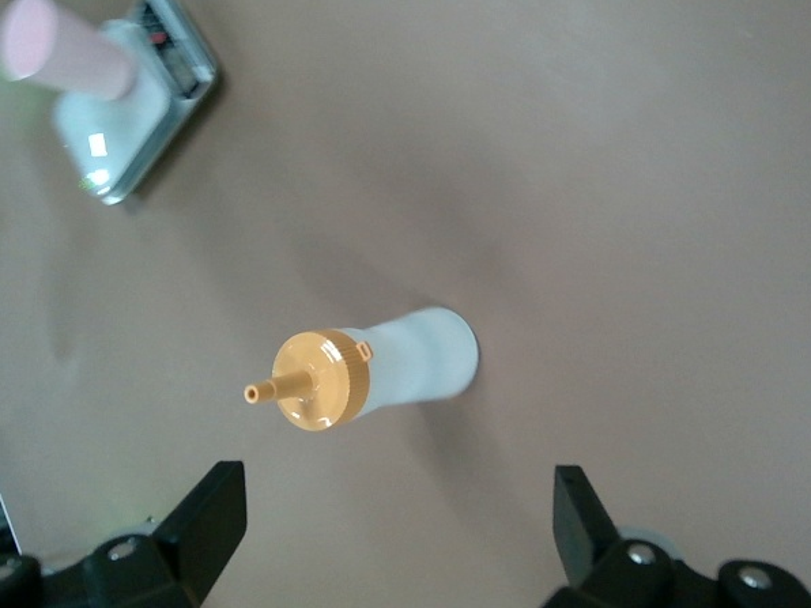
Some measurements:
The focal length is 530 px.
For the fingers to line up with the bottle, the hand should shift 23 mm to the left.
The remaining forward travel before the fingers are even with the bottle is 124 mm.
